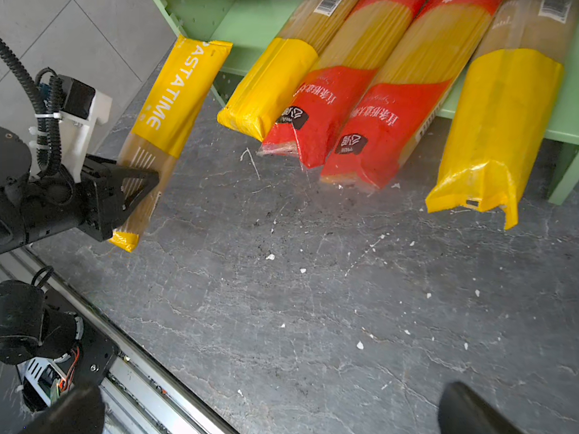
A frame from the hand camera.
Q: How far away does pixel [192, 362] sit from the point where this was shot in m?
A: About 0.469 m
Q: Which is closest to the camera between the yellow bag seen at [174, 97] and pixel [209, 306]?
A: The yellow bag seen at [174, 97]
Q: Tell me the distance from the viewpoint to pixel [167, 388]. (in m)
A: About 0.466 m
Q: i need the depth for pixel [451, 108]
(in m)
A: About 0.357 m
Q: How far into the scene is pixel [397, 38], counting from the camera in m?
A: About 0.391 m
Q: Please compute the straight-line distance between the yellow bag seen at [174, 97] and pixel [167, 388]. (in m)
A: About 0.354 m
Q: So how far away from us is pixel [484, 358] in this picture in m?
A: About 0.377 m
